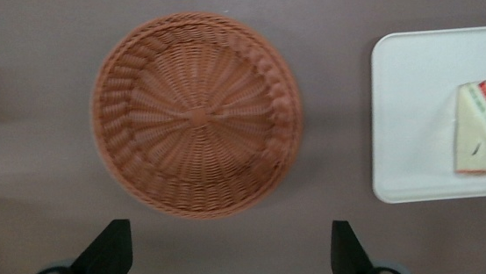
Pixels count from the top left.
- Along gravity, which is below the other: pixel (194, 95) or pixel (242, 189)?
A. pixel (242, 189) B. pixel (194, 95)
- B.
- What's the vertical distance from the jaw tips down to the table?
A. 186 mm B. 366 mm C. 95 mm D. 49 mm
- B.
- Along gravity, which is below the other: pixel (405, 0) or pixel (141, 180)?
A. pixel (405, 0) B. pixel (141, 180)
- A.
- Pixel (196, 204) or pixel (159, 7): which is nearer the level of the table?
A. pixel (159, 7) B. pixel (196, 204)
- A.
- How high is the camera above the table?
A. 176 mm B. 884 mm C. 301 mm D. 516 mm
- D.
